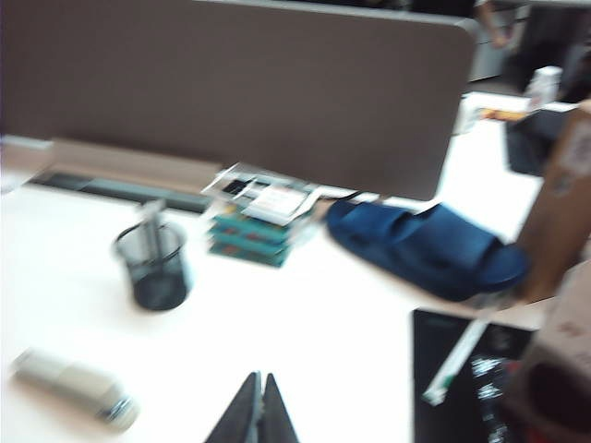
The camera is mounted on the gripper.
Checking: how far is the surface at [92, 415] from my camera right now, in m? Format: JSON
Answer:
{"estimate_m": 0.463}
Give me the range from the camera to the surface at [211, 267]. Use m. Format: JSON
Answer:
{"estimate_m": 0.666}
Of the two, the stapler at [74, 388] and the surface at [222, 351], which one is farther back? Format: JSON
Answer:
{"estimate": "surface at [222, 351]"}
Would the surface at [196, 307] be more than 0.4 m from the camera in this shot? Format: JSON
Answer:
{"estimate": true}
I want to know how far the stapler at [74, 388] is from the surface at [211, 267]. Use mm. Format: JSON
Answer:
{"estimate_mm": 265}
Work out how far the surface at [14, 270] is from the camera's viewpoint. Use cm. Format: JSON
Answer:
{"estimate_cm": 64.1}
